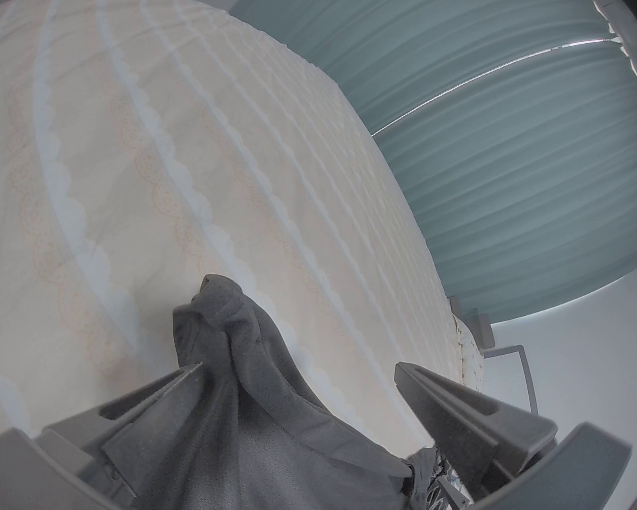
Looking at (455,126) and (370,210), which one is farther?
(455,126)

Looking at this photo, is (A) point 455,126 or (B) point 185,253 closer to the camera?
(B) point 185,253

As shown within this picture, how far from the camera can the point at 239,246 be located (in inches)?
5.66

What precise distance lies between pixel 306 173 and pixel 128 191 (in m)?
0.21

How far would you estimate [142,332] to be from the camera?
7.7 cm

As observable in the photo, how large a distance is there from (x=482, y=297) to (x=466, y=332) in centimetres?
51.6

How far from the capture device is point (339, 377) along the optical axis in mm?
180

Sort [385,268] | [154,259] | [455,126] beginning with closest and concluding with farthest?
[154,259]
[385,268]
[455,126]

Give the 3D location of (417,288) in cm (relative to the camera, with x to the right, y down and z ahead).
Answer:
(27.5, 9.0, 53.8)

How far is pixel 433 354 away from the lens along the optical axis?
505 millimetres

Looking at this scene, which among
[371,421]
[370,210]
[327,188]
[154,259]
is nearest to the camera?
[154,259]

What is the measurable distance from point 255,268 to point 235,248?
21 millimetres

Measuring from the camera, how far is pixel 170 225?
107 mm

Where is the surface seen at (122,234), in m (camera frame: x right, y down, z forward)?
(-0.105, -0.013, 0.082)

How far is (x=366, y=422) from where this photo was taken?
0.19 meters

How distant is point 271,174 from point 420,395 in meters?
0.21

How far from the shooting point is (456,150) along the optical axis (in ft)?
3.42

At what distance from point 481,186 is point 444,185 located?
239 millimetres

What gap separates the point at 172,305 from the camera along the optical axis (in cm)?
9.4

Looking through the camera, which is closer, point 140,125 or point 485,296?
point 140,125

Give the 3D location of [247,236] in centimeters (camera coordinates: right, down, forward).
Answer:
(-5.4, -1.5, 15.2)

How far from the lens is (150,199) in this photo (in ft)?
0.33

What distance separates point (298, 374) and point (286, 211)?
14.7 cm
